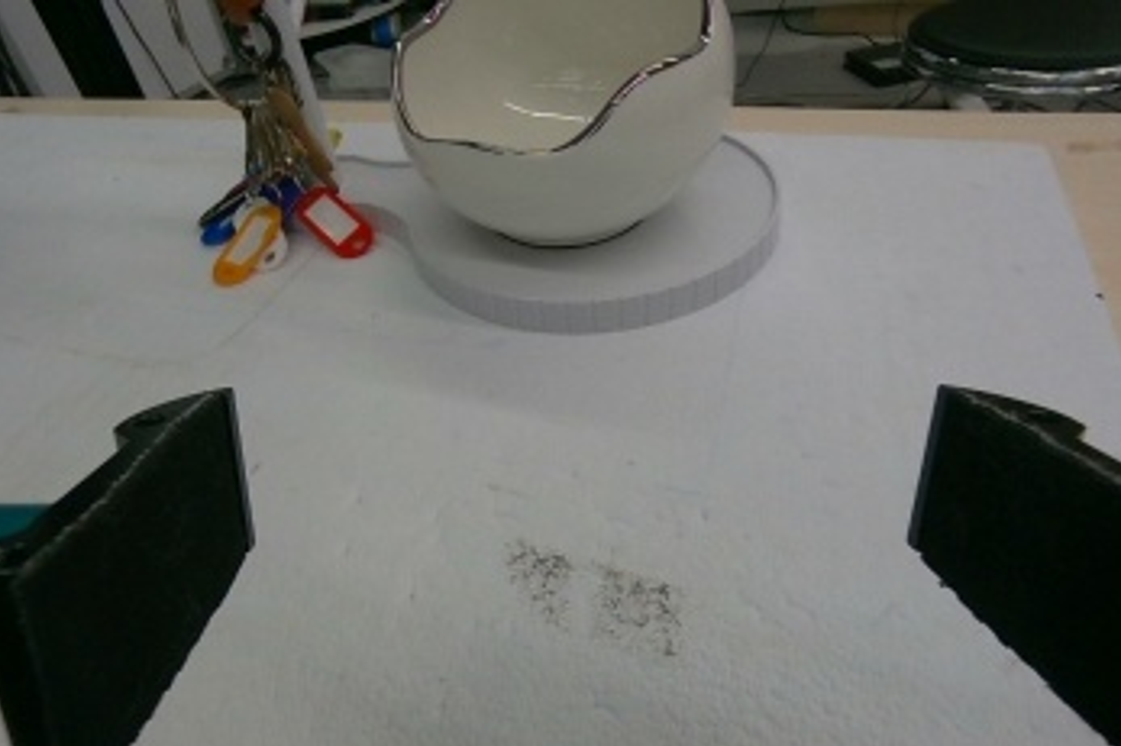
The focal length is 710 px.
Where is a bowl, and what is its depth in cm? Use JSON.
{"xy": [563, 95], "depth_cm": 32.3}
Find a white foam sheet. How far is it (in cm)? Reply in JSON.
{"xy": [586, 576], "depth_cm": 19.6}
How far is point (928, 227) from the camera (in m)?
0.296
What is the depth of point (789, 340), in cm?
25.6
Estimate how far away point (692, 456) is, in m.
0.223
